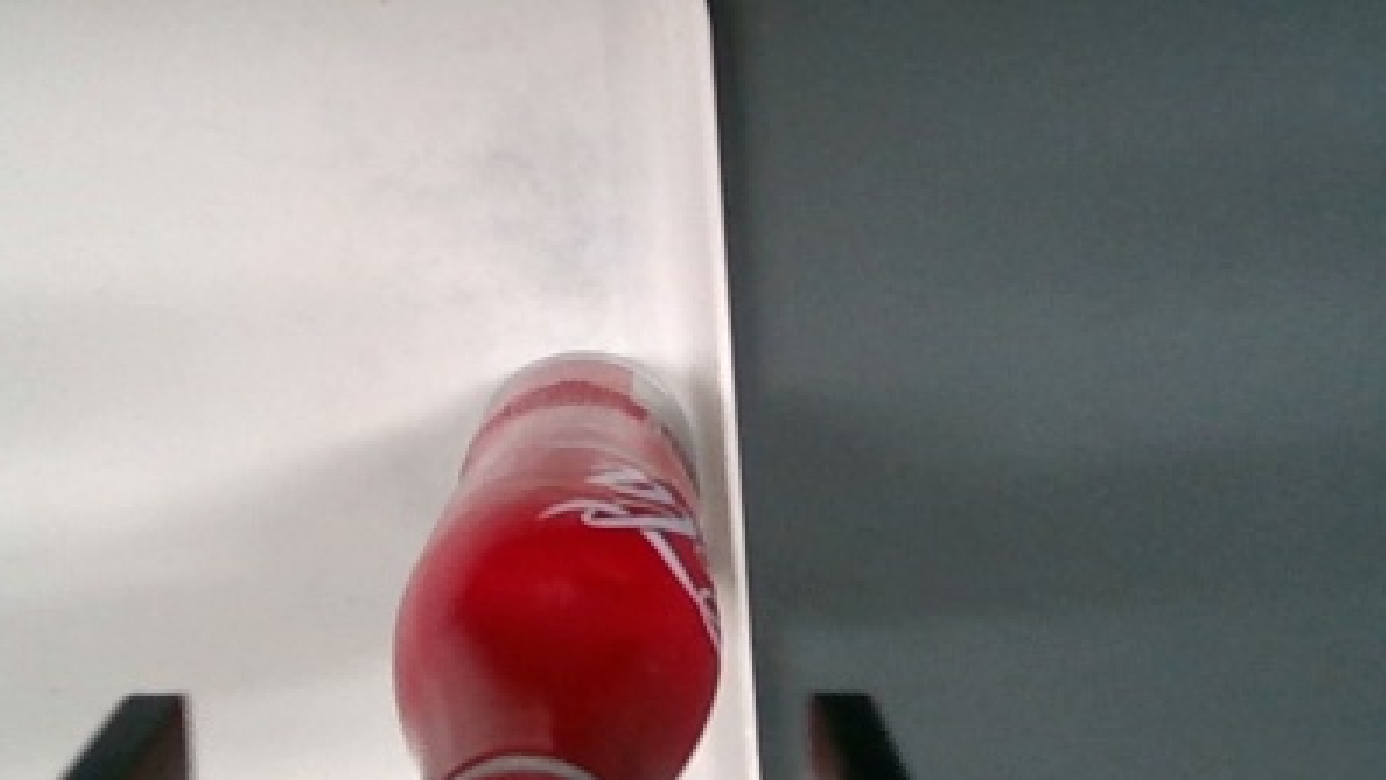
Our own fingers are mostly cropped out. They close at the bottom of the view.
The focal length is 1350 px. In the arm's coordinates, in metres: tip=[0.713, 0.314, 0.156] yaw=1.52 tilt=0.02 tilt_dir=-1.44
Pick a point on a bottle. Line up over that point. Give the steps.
Bottle: at (561, 620)
Spot straight below the gripper: (481, 743)
Gap right in the image: about 0.008 m
Gap up in the image: about 0.001 m
Image right, in the arm's axes = (cos(yaw), sin(yaw)) = (cos(1.52), sin(1.52)) = (0.051, 0.999)
Image up, in the arm's axes = (-sin(yaw), cos(yaw)) = (-0.999, 0.051)
Move = gap right * image right + gap up * image up = 0.008 * (0.051, 0.999) + 0.001 * (-0.999, 0.051) = (-0.001, 0.008) m
Goal = tip + move = (0.713, 0.314) + (-0.001, 0.008) = (0.712, 0.322) m
Distance to move = sqrt((-0.001)^2 + 0.008^2) = 0.008 m
Lined up already (within 0.02 m)? 0.008 < 0.02, so yes
